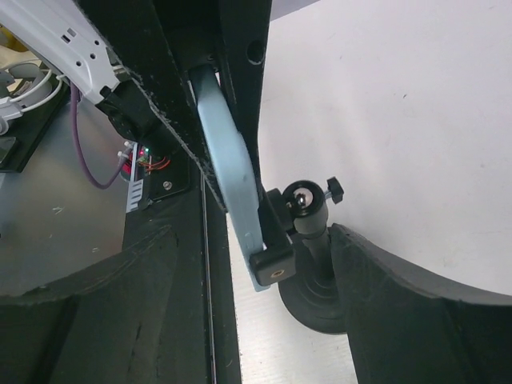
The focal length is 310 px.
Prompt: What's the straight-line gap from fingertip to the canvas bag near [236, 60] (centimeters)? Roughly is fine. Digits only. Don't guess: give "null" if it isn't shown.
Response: null

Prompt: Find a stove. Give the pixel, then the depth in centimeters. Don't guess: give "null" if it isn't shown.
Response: null

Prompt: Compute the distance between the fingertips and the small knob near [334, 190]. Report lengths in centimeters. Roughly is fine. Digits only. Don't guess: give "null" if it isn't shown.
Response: 8

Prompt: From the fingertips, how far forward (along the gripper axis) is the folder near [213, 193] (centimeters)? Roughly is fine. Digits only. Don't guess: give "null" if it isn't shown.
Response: null

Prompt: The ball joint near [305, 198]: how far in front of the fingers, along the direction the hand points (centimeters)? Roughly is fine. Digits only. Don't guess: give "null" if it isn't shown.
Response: 4

